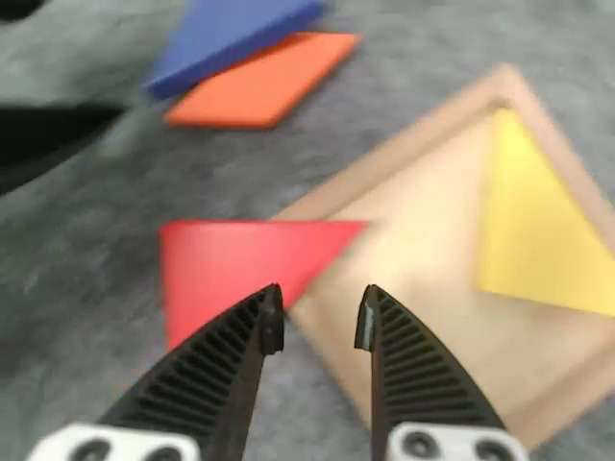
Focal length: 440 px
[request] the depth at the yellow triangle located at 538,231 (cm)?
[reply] approx. 16.9 cm
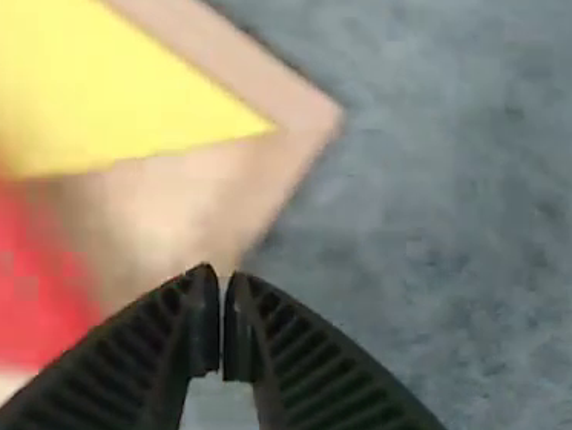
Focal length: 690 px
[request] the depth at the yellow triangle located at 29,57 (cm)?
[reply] approx. 13.5 cm
